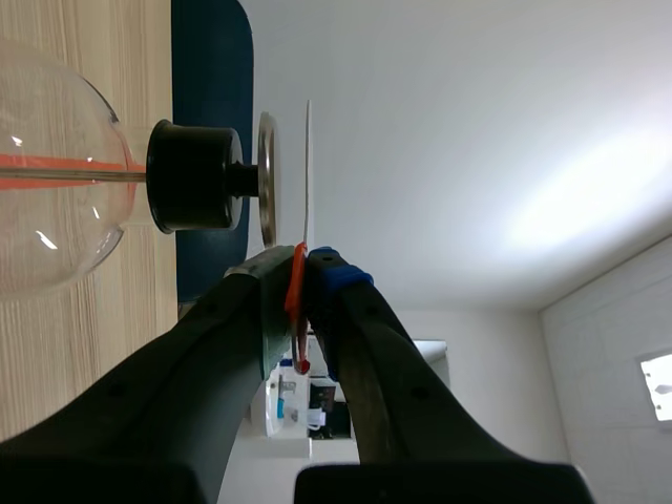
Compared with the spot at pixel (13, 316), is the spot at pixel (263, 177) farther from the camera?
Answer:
No
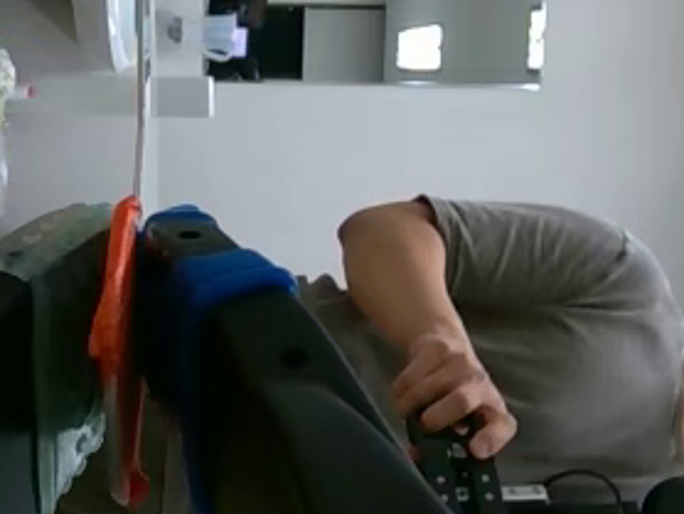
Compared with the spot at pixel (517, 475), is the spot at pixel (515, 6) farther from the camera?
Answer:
Yes
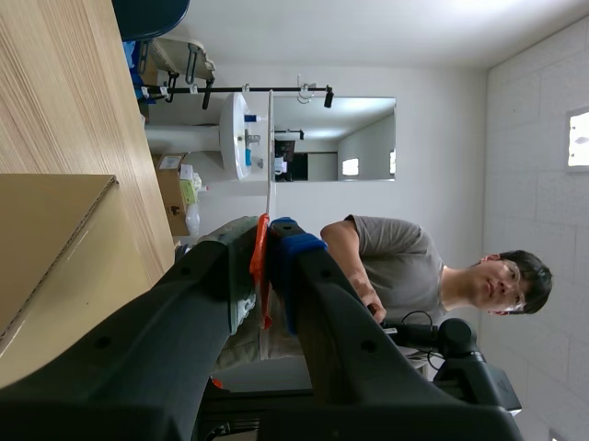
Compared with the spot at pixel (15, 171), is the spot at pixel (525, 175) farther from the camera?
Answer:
Yes
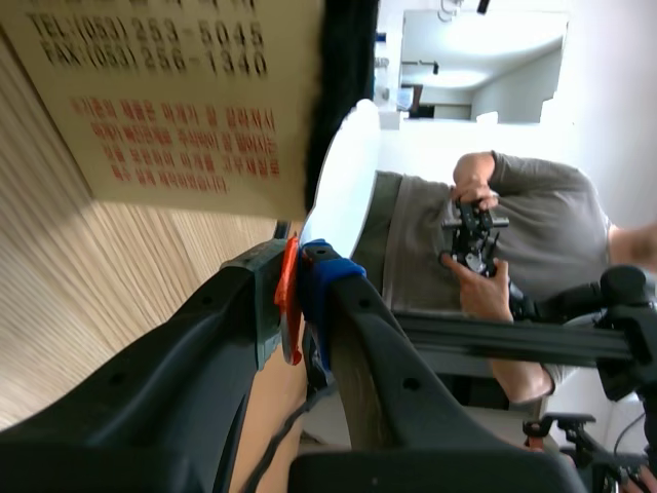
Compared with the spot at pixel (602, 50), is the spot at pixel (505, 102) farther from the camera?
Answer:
Yes
